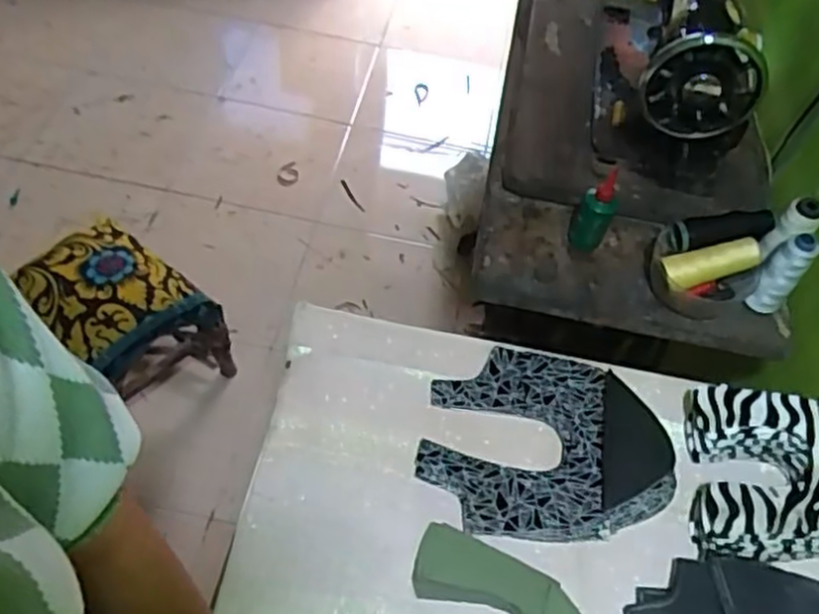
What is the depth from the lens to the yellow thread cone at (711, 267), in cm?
85.3
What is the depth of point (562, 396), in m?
0.692
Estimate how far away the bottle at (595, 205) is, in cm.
90.2
